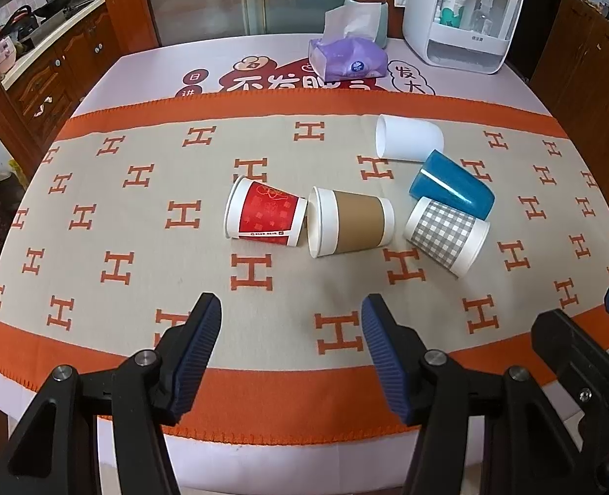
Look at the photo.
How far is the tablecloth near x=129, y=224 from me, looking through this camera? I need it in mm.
364 mm
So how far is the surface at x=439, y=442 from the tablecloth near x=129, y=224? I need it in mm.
419 mm
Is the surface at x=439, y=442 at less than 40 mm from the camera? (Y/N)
N
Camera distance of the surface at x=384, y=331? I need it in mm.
100 mm
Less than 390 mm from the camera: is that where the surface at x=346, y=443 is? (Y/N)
Y
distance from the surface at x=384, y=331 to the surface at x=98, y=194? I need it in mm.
465 mm
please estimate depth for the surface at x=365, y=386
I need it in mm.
283 mm
